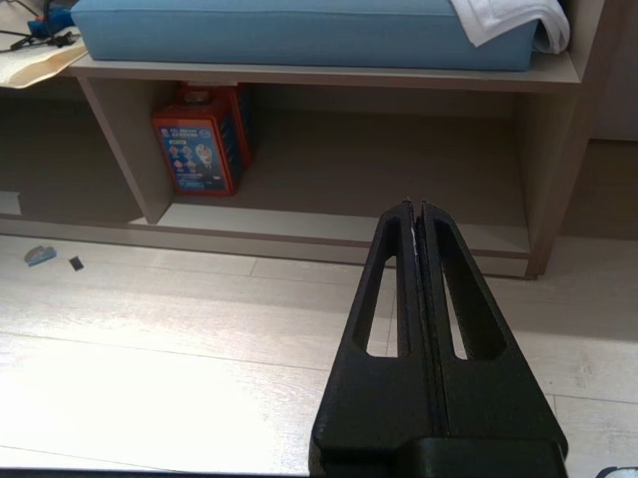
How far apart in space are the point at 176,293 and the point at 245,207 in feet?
0.75

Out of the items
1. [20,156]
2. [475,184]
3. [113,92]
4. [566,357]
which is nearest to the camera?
[566,357]

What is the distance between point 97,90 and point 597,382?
98.7 cm

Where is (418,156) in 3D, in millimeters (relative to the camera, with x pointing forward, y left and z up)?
(1110, -242, 201)

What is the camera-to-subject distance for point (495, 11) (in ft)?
2.00

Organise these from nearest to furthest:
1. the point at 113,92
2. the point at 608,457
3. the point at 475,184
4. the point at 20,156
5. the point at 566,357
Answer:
the point at 608,457, the point at 566,357, the point at 113,92, the point at 475,184, the point at 20,156

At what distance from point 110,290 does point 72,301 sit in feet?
0.24

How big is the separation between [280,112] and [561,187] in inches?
31.82

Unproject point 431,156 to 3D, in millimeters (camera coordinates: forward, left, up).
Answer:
(1104, -274, 201)

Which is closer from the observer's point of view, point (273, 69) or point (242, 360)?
point (273, 69)

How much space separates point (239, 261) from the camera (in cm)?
104.0

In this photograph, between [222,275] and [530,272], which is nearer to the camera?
[530,272]

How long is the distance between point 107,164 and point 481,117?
3.142ft

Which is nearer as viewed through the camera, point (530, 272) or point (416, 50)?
point (416, 50)

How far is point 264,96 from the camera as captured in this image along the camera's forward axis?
1.32m

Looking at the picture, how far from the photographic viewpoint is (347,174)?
109.6 cm

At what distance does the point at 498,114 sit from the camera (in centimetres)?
118.7

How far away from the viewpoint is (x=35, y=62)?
786mm

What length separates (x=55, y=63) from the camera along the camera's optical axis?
800mm

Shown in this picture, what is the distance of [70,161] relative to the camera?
1257 millimetres

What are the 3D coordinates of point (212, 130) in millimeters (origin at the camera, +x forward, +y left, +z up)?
(976, 210, 221)

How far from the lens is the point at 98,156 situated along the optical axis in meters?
1.25

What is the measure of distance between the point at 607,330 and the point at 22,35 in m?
1.19
